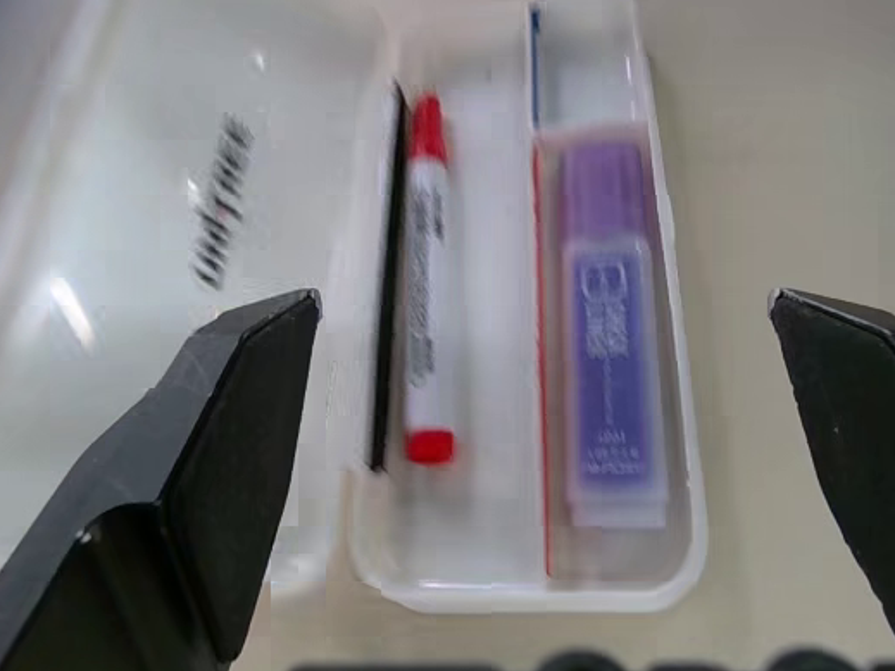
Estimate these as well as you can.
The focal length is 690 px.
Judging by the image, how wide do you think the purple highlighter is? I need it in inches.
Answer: 0.9
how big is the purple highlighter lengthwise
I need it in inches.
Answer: 4.4
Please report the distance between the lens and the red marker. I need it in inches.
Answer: 7.4
